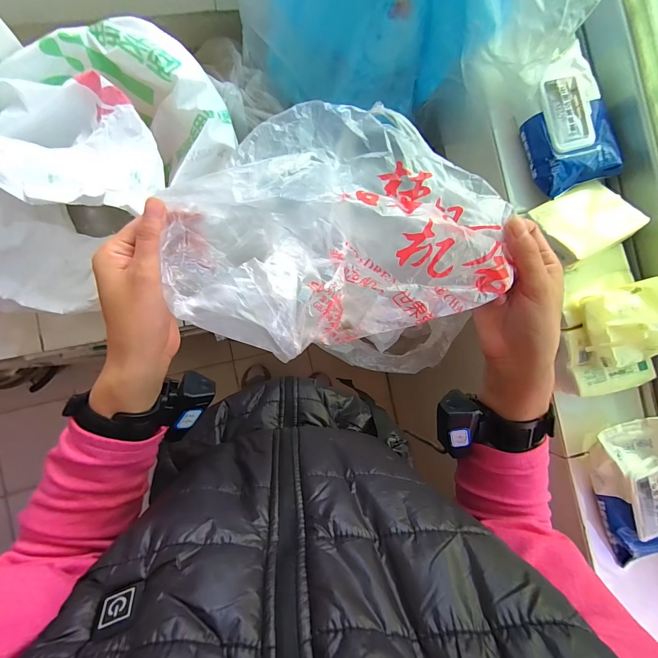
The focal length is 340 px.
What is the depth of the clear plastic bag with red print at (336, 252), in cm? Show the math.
Edge pixels: (161, 268), (512, 268)
True size ≈ 24.6 cm
Size in pixels = 512 − 161 = 351 px
Distance from the camera = focal length × true size / size in pixels = 340 × 24.6 / 351 = 23.8 cm
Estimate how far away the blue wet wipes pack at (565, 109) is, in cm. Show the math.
Edge pixels: (572, 44), (617, 176)
True size ≈ 17.7 cm
Size in pixels = √((617 − 572)² + (176 − 44)²) = 139 px
Distance from the camera = focal length × true size / size in pixels = 340 × 17.7 / 139 = 43.3 cm
